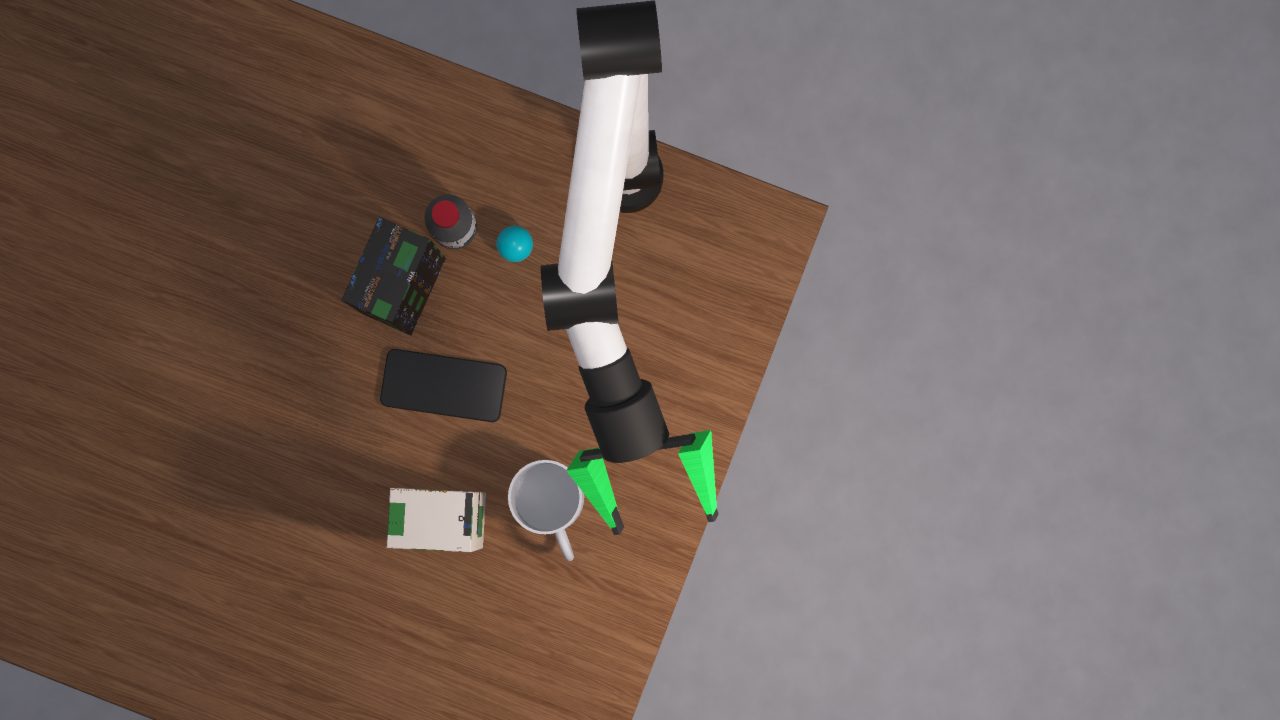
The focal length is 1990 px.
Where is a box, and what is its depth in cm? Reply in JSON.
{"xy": [394, 276], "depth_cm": 218.3}
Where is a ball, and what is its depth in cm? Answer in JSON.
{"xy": [514, 243], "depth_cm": 232.0}
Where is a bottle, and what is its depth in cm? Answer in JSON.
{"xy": [450, 221], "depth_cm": 225.2}
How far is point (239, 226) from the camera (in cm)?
236.5
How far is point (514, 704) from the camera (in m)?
2.327
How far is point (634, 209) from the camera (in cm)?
233.8
